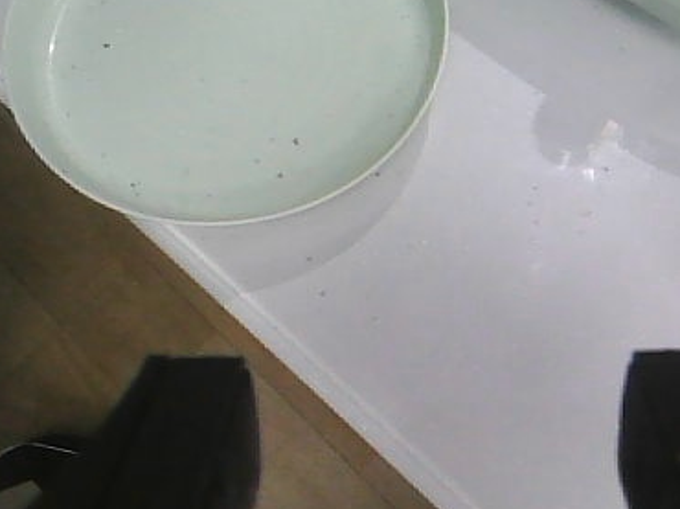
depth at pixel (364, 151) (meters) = 0.370
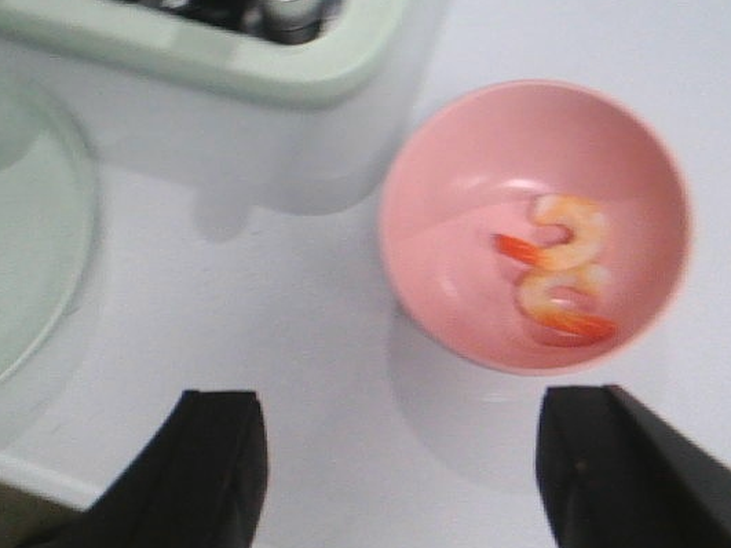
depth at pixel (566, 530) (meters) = 0.099
